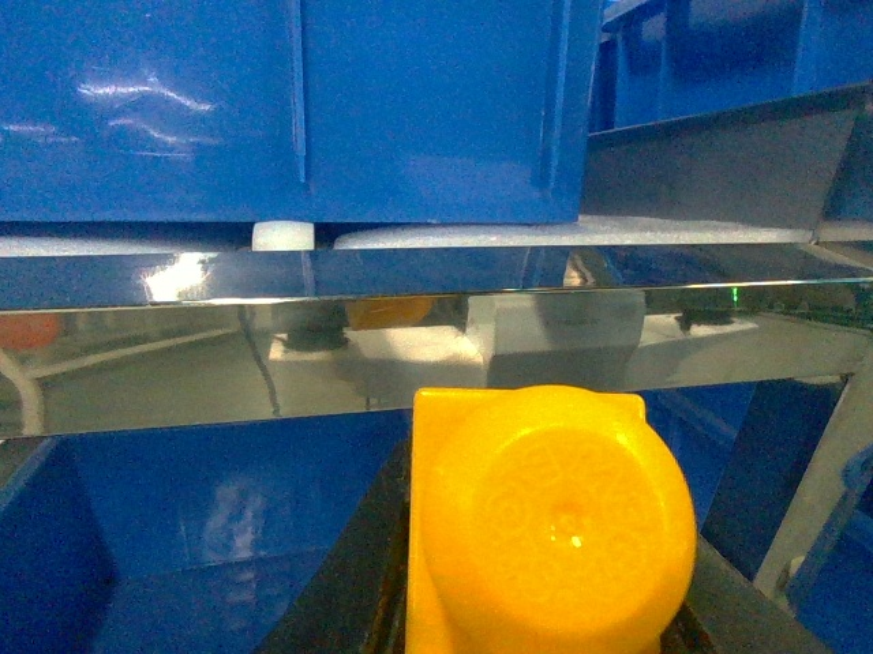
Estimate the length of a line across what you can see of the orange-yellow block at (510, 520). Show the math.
Actual size ≈ 3.4 cm
Opposite edges: (411, 520), (693, 520)
Size in the image = 693 - 411 = 282 px
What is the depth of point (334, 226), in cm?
22.4
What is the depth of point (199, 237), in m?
0.217
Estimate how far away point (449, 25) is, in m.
0.203
